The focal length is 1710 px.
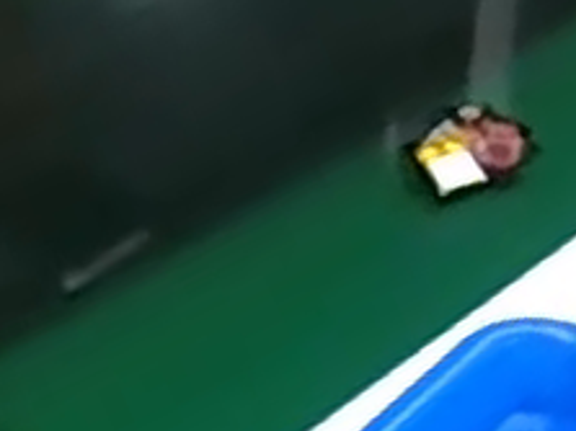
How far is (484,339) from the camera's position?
1.702 feet

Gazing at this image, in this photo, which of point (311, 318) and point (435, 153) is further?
point (435, 153)

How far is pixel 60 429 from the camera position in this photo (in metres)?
0.526

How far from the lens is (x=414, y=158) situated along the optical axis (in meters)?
0.641

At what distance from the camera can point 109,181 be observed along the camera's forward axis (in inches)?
54.52

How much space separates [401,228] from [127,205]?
79.5 cm

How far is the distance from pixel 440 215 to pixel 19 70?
2.556 feet

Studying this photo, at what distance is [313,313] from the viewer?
576 mm

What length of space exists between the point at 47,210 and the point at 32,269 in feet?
0.162

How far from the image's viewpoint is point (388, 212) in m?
0.625

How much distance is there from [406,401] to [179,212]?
928 millimetres

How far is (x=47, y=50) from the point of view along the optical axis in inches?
53.37

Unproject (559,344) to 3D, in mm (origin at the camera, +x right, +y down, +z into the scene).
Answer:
(82, 39, 519)

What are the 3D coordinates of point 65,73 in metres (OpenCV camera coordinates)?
(-0.177, -0.113, 1.363)

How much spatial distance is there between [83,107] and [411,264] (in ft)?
2.668

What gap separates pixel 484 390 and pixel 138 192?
91.0cm

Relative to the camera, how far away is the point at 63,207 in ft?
4.478

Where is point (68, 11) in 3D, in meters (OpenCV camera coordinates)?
(-0.175, -0.163, 1.361)

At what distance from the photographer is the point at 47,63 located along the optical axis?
135.6 centimetres
